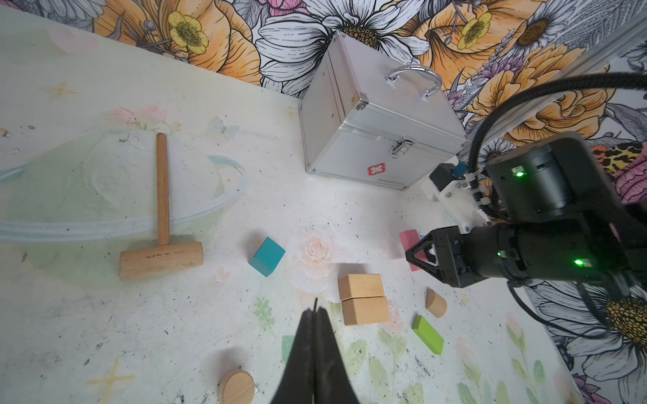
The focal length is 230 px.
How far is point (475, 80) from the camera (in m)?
0.563
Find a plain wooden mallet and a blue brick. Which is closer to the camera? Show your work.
Plain wooden mallet: at (142, 263), depth ≈ 22.3 cm
Blue brick: at (268, 256), depth ≈ 27.9 cm
Depths: 22.3 < 27.9
Closer to the camera: plain wooden mallet
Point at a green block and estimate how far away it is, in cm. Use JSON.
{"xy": [428, 334], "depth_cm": 35.3}
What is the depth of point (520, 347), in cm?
45.5
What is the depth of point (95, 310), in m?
0.212
